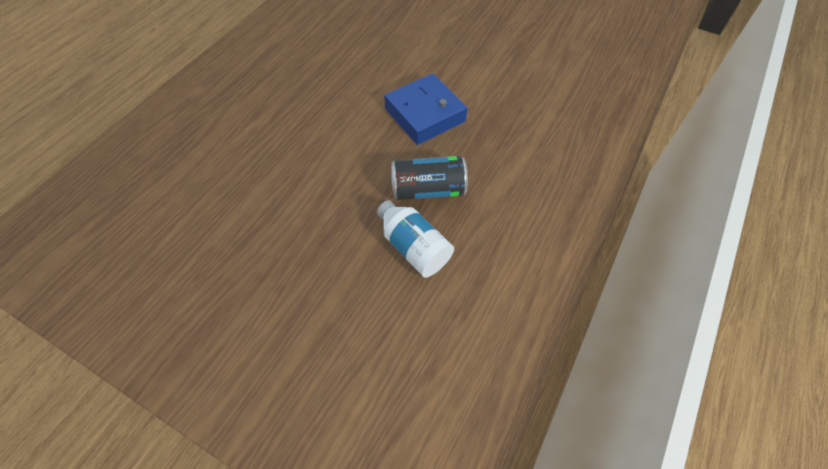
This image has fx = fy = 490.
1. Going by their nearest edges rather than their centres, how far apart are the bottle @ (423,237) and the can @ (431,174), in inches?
roughly 0.6 inches
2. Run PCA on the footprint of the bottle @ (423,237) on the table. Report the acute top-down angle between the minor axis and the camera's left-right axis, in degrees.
roughly 42°
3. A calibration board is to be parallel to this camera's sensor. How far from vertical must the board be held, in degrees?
roughly 58°
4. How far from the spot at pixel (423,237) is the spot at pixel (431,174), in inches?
roughly 4.8 inches
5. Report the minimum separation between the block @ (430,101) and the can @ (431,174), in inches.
roughly 2.8 inches
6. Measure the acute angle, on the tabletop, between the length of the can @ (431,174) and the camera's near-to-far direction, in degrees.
roughly 84°
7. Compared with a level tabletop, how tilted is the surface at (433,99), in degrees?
roughly 0°
